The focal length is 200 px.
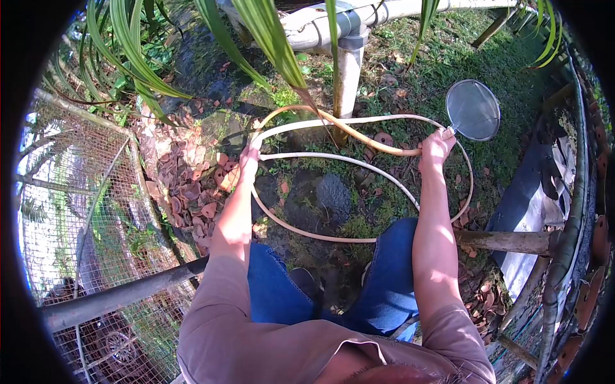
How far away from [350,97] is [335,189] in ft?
1.234

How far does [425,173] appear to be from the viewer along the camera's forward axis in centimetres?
38.7

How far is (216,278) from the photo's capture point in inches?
9.96

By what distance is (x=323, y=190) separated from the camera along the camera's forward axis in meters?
0.757

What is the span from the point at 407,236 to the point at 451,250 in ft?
0.341

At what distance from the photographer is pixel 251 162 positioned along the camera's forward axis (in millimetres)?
560

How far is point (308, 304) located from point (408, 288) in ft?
0.843

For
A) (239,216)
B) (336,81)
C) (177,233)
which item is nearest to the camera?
(336,81)

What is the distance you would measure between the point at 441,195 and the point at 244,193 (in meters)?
0.476

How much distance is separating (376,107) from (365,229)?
0.544 metres

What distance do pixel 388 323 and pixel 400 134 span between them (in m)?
0.737

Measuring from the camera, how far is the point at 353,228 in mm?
747

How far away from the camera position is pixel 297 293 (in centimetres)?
45.4

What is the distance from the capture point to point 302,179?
76.7 cm

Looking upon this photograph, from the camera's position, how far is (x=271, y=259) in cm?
47.1

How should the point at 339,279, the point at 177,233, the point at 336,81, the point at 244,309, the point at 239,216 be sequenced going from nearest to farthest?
1. the point at 244,309
2. the point at 336,81
3. the point at 239,216
4. the point at 339,279
5. the point at 177,233

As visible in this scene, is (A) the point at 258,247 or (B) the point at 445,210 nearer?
(B) the point at 445,210

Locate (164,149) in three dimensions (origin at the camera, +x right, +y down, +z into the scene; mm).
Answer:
(-830, -251, 797)

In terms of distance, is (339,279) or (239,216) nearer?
(239,216)

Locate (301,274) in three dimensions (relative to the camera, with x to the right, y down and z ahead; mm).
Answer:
(-68, 308, 733)

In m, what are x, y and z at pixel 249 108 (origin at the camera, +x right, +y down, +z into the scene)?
(-0.321, -0.408, 0.810)

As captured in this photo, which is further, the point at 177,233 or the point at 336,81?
the point at 177,233

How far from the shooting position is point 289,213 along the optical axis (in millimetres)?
764
